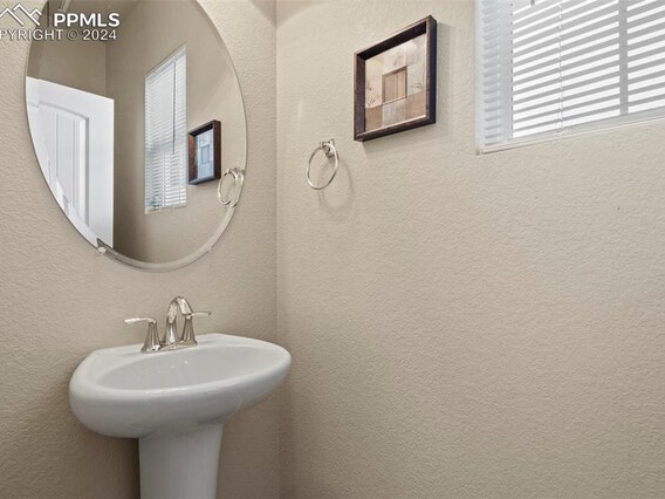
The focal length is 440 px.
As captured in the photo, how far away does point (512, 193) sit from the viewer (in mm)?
1011

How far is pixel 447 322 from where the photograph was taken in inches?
44.6

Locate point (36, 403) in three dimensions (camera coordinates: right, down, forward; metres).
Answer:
(-0.76, 0.40, 1.15)

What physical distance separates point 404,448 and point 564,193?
0.80 meters

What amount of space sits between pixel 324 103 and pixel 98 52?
0.68m

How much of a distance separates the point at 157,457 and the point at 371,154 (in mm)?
1039

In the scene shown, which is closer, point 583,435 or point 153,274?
point 583,435

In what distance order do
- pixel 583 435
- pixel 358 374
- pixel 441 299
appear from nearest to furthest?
pixel 583 435, pixel 441 299, pixel 358 374

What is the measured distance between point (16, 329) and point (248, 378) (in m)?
0.62

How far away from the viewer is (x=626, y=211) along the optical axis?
2.78ft

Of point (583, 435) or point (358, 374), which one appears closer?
point (583, 435)

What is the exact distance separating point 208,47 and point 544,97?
1.08 metres

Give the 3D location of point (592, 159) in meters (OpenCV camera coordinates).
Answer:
(0.54, -0.19, 0.89)

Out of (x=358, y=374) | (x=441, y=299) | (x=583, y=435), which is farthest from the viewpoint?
(x=358, y=374)

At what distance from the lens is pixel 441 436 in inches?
45.0

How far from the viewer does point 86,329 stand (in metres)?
1.23

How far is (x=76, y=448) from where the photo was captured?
1212mm

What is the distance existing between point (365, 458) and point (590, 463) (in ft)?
2.14

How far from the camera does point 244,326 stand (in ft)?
5.11

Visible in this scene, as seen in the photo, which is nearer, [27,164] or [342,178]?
[27,164]

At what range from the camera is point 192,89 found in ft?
4.76

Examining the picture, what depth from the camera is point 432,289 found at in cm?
117

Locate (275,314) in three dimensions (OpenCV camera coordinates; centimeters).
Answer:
(-21, 24, 165)
